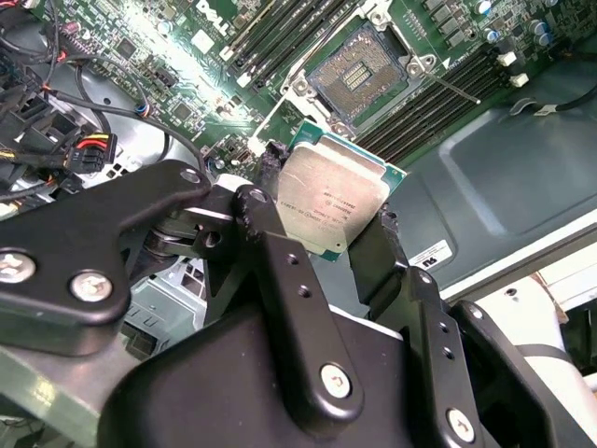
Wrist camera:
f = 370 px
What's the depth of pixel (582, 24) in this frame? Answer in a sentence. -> It's 0.256 m away.
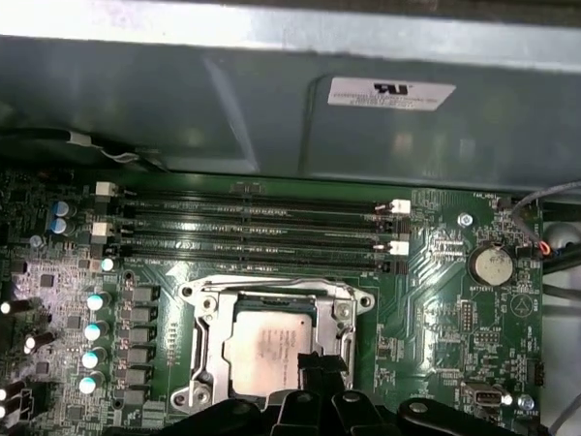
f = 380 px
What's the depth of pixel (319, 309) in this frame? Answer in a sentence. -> It's 0.194 m away.
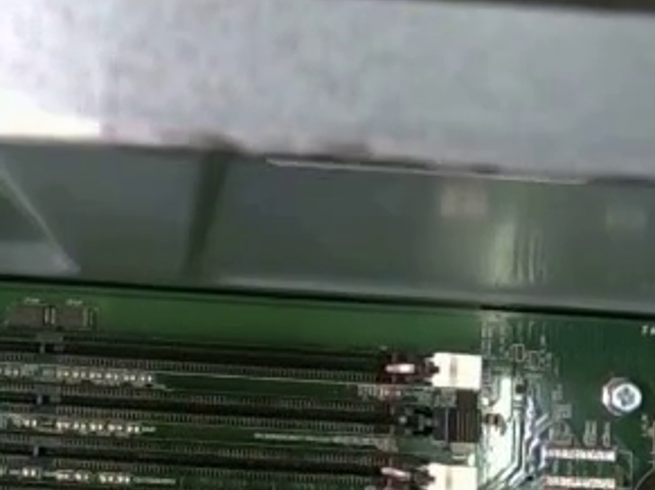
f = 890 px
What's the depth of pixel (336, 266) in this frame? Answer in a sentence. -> It's 0.153 m away.
